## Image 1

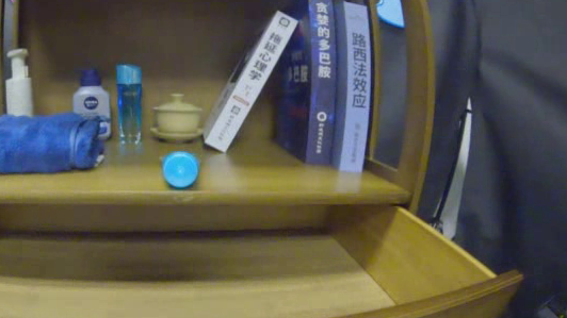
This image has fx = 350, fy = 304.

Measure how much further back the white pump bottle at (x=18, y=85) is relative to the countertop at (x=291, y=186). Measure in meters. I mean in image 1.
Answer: 0.070
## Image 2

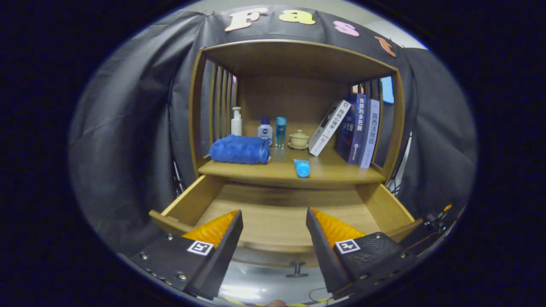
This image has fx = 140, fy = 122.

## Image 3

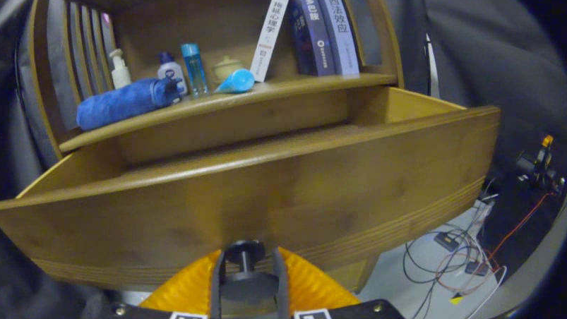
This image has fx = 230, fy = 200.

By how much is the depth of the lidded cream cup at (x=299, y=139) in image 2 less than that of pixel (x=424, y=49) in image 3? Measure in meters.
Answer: 0.255
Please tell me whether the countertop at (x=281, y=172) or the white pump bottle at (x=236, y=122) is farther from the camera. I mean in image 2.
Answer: white pump bottle
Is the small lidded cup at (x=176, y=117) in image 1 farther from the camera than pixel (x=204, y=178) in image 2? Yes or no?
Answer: Yes
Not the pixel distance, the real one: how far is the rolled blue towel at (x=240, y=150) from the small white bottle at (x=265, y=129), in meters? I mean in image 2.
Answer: 0.233
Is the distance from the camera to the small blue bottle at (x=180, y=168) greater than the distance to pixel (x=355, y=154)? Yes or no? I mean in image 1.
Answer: No
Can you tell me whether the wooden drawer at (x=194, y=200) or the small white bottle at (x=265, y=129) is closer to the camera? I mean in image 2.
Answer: wooden drawer
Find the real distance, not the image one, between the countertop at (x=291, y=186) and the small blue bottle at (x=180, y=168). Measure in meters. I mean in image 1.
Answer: 0.114
